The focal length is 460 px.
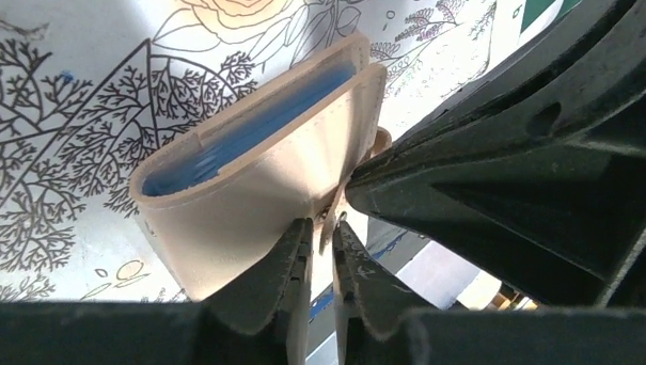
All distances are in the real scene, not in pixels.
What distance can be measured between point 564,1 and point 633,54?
0.634ft

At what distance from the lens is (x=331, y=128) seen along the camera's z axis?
0.128m

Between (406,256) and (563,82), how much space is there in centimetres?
23.7

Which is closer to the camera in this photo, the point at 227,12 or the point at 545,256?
the point at 227,12

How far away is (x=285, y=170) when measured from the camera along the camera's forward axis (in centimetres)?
12.2

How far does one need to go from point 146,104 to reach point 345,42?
5.9cm

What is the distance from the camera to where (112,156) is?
10.0 cm

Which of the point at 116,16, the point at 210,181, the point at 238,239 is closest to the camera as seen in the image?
the point at 116,16

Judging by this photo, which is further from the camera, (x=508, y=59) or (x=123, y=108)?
(x=508, y=59)

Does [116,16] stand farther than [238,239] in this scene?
No

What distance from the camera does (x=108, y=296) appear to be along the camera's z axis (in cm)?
12.8

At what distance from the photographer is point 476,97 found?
0.400 ft

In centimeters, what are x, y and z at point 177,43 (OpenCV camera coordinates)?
(-3.0, -2.9, 9.3)

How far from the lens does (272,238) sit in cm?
14.0

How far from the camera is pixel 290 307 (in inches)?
3.27

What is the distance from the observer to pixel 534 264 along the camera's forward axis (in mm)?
127

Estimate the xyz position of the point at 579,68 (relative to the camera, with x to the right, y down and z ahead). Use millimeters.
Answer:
(50, -22, 87)

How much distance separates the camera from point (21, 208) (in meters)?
0.092

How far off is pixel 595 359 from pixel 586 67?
7.1 cm

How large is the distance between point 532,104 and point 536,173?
0.73 inches

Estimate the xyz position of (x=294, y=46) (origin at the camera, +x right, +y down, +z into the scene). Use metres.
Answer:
(-0.007, -0.035, 0.118)

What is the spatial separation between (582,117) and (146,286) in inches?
4.80

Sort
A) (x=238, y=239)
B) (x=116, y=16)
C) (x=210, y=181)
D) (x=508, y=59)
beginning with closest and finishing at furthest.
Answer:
(x=116, y=16)
(x=210, y=181)
(x=238, y=239)
(x=508, y=59)
